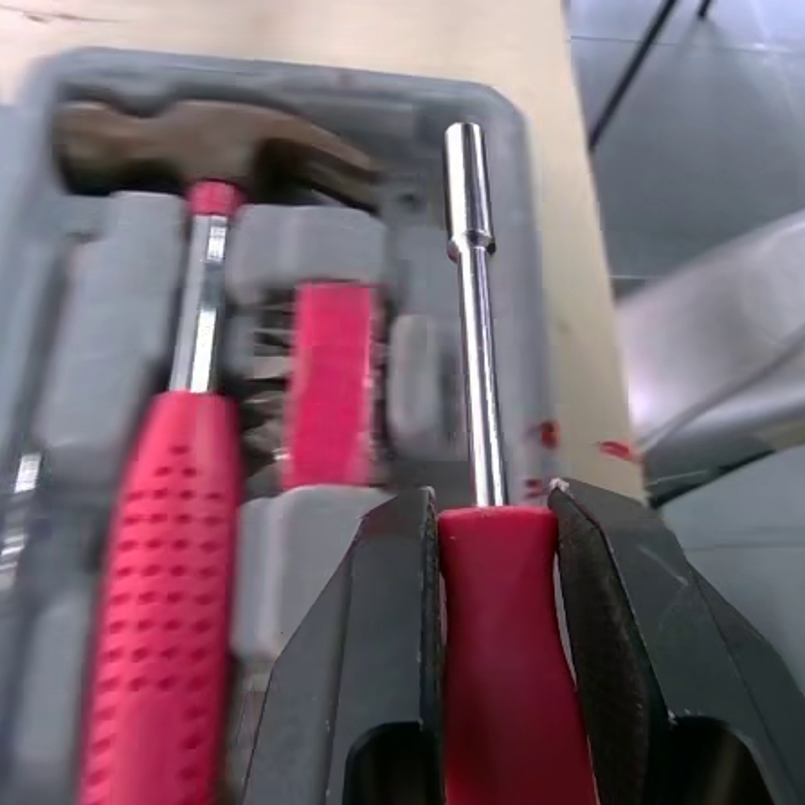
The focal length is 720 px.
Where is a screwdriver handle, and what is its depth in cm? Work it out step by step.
Location: (152, 751)
Opposite edges: (100, 624), (227, 636)
Span in the image = √((227 − 100)² + (636 − 624)²) = 128 px
True span ≈ 2.2 cm
Distance = focal length × true span ÷ span in the image = 720 × 2.2 ÷ 128 = 12.4 cm
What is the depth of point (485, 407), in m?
0.116
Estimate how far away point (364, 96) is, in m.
0.172
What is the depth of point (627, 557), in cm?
7.5
